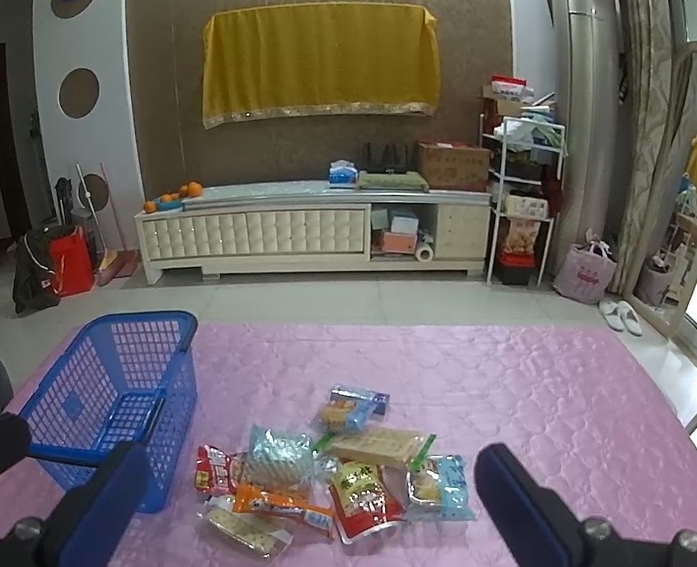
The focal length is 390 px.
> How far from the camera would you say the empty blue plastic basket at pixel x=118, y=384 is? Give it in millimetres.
479 millimetres
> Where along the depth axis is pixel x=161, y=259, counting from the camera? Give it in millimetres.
1766 millimetres
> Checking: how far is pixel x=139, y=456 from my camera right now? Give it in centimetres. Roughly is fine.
9 centimetres
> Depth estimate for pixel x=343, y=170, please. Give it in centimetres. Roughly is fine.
173 centimetres
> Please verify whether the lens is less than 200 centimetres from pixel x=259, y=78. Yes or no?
yes
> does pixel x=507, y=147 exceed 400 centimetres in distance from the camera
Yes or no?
no
